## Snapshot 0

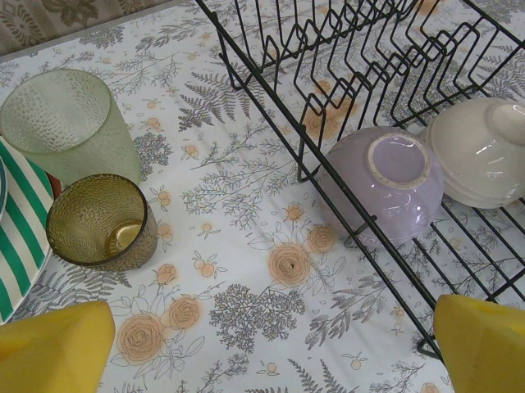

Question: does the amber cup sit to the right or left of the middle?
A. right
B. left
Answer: B.

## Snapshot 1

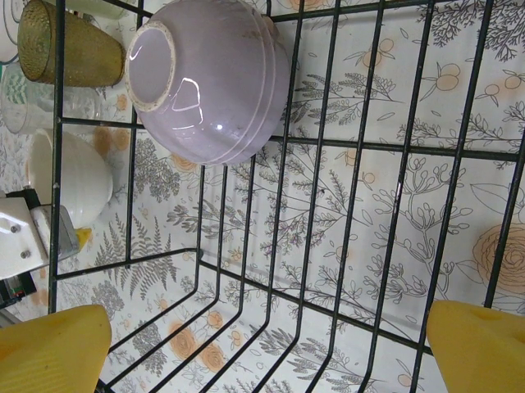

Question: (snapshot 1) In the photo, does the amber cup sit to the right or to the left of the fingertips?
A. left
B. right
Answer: A.

